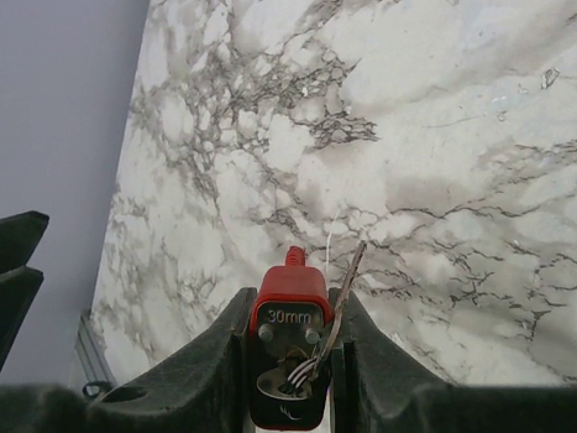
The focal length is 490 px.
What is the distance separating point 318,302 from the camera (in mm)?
112

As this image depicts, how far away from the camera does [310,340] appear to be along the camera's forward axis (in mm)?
110

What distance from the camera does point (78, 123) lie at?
0.739m

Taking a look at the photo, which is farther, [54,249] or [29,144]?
[54,249]

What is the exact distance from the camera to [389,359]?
87 millimetres

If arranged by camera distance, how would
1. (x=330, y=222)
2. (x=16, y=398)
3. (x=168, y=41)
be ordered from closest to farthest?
1. (x=16, y=398)
2. (x=330, y=222)
3. (x=168, y=41)

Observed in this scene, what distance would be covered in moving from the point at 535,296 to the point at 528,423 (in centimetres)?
18.3

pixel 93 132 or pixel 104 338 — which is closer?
pixel 104 338

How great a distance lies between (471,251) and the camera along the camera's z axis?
0.724 ft

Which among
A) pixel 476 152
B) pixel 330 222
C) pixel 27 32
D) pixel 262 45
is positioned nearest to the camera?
pixel 476 152

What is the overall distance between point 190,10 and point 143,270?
1.008ft

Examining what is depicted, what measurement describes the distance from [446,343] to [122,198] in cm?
57.9

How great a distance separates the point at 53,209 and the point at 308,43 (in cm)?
55.3

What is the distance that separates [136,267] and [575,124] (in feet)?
1.777

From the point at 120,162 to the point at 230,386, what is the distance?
70.3cm

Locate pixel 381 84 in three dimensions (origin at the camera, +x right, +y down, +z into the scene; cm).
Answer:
(5.5, -7.7, 28.7)

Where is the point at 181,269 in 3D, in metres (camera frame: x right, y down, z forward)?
(-0.109, 0.054, 0.502)

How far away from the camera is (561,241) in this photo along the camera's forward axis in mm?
186

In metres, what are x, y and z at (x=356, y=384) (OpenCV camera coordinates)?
(0.012, 0.029, 0.081)

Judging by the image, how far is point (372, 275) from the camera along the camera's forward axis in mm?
273

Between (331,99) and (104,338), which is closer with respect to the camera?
(331,99)

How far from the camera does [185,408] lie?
6.2 centimetres

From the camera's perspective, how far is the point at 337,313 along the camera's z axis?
0.114m
